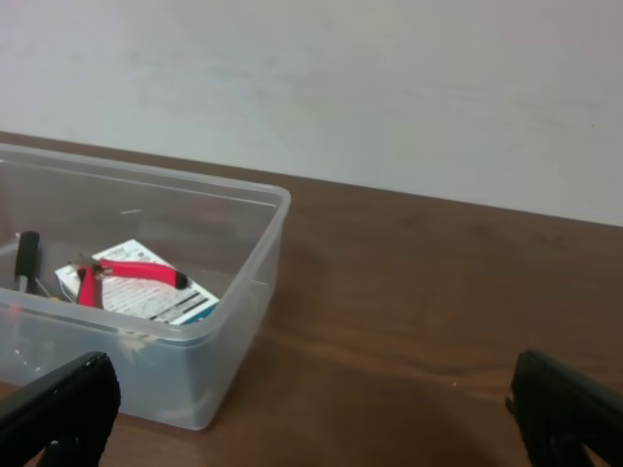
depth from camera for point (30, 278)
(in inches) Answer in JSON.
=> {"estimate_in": 14.7}
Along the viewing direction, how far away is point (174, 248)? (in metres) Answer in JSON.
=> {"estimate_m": 0.418}
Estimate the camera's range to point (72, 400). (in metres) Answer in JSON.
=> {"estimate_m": 0.079}
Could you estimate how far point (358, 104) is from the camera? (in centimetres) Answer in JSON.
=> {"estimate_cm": 56.9}
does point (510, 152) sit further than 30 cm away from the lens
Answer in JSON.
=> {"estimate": true}
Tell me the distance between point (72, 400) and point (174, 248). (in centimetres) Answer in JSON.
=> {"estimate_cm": 35.2}
